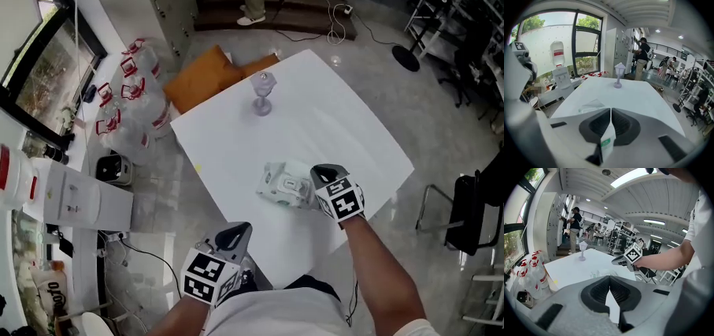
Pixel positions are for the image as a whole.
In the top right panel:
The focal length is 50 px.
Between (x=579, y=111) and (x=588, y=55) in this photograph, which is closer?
(x=579, y=111)

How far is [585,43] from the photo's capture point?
49.17 inches

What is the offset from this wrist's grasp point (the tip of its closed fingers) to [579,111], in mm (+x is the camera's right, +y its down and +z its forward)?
(-120, 64, 59)

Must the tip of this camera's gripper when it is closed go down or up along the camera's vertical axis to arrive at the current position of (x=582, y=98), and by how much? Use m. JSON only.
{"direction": "down", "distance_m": 0.041}

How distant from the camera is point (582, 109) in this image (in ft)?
0.575

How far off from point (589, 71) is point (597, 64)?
46.3 centimetres

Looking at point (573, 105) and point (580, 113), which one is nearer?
point (580, 113)

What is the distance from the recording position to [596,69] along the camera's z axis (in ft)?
6.521

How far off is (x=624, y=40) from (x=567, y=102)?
205.1cm

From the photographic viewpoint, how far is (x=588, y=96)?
294mm

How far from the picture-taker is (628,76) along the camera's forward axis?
2.386 metres

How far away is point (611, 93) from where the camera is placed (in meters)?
0.332

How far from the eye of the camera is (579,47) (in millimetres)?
1167

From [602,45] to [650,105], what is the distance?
1975mm

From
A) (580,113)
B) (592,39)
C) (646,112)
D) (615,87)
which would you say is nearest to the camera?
(580,113)

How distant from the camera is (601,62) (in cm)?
180.1

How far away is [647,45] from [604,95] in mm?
1772

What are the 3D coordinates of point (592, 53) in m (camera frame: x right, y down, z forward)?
(-0.626, -1.039, 1.508)

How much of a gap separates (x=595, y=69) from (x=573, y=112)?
1988mm

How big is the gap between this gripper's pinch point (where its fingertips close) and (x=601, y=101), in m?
0.172

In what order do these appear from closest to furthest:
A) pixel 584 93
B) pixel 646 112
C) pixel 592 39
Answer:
1. pixel 646 112
2. pixel 584 93
3. pixel 592 39

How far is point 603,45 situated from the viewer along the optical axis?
4.744 ft

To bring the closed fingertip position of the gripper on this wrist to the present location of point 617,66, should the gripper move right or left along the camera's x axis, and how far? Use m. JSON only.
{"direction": "right", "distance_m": 0.051}

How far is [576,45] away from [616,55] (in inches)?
48.75

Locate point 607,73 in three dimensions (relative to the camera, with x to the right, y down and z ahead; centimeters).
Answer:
(-10.2, -33.2, 169.5)

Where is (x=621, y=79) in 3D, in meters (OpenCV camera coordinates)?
(0.121, -0.041, 0.543)

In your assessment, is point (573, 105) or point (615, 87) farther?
point (615, 87)
